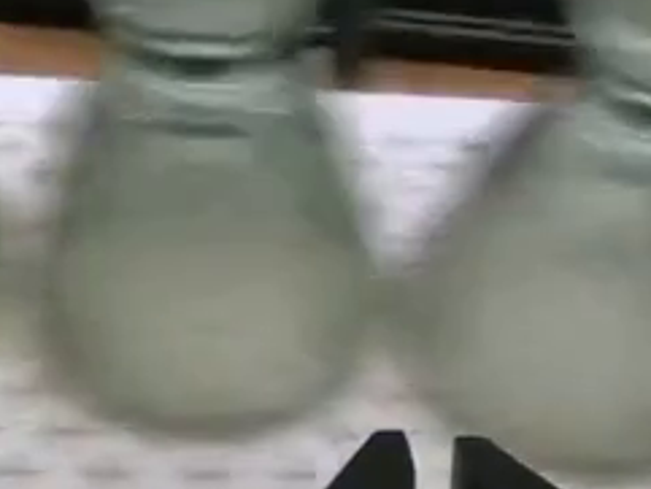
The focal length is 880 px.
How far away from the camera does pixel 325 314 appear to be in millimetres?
159

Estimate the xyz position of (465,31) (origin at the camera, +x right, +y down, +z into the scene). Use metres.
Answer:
(0.075, -0.112, 0.475)

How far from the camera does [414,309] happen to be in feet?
0.556

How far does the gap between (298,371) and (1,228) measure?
0.070 meters

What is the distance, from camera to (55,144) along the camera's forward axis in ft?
0.653

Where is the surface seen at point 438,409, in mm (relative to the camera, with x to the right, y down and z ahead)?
(21, 30, 156)

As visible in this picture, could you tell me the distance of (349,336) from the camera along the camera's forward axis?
0.163 m

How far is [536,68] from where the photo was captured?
0.486 metres

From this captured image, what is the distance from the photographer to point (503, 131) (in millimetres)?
213

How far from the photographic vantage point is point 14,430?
5.81 inches

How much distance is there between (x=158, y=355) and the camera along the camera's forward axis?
153 millimetres

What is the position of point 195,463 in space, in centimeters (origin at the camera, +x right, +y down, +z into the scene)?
(-2.2, 3.7, 14.5)

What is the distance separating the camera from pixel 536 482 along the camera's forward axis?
0.087m
